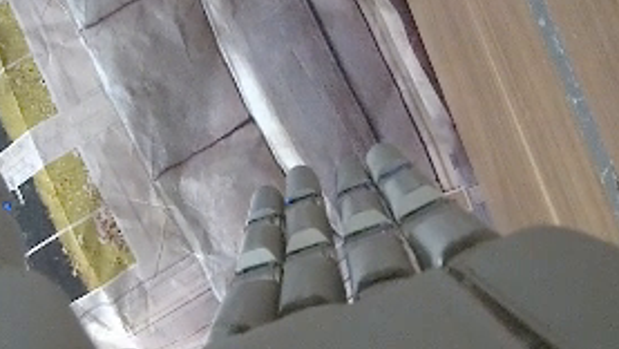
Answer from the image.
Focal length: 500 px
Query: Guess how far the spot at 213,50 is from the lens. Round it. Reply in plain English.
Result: The depth is 0.60 meters.
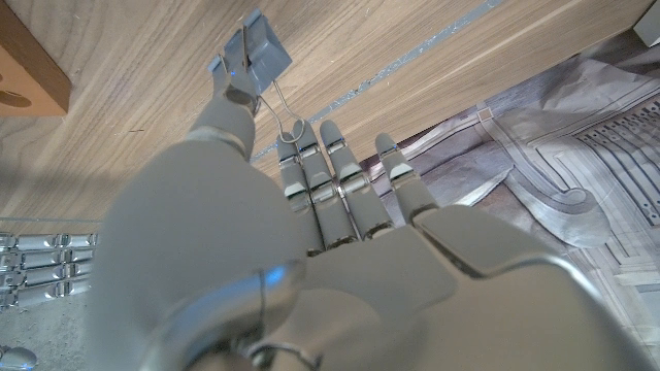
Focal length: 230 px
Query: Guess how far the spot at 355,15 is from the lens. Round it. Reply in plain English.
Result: The depth is 0.25 meters.
